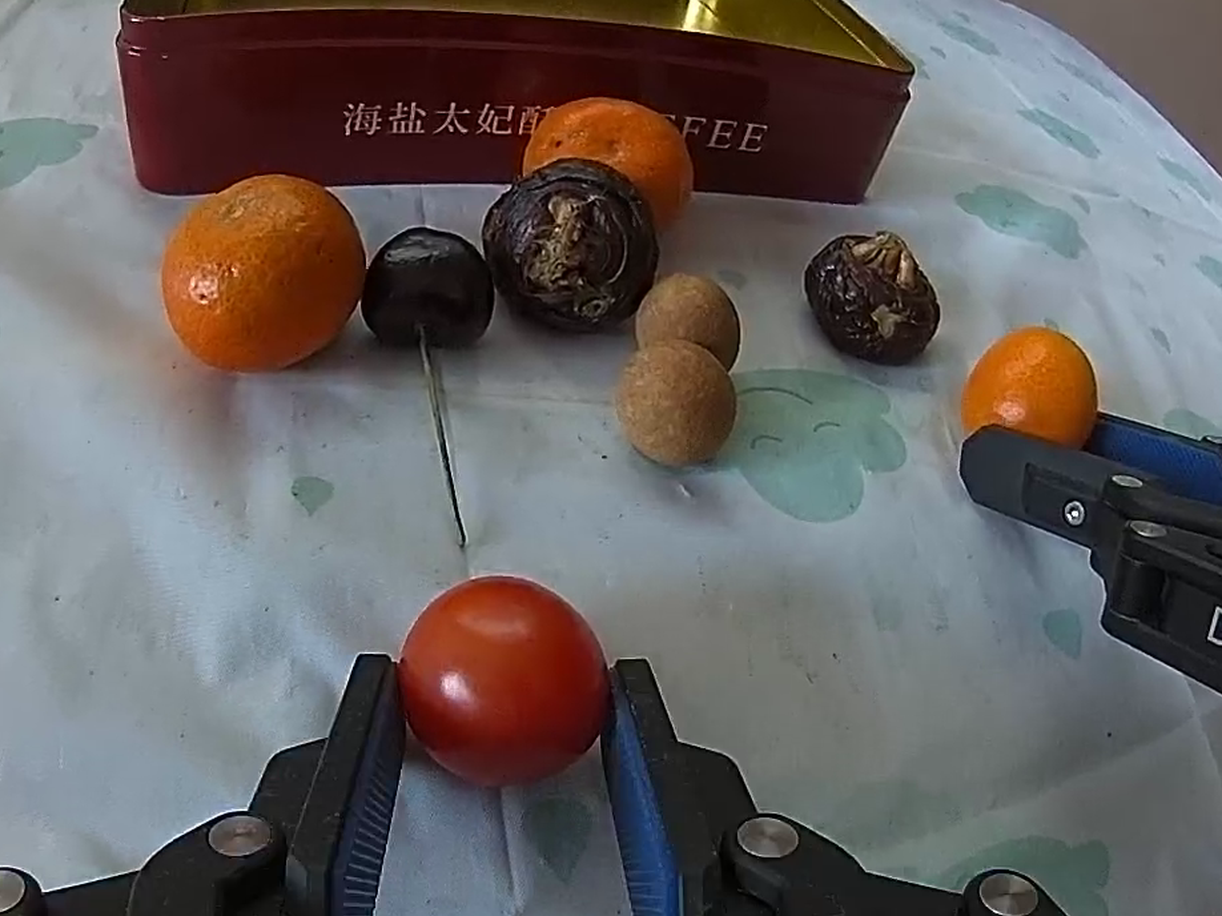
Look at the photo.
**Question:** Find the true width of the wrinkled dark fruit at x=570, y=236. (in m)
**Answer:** 0.036

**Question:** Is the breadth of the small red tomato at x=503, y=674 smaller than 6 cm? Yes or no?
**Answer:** yes

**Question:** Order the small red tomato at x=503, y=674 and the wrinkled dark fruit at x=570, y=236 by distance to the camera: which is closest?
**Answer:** small red tomato

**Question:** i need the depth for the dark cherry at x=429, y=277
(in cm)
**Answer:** 16.3

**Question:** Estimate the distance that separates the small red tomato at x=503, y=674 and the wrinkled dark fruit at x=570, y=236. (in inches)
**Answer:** 3.7

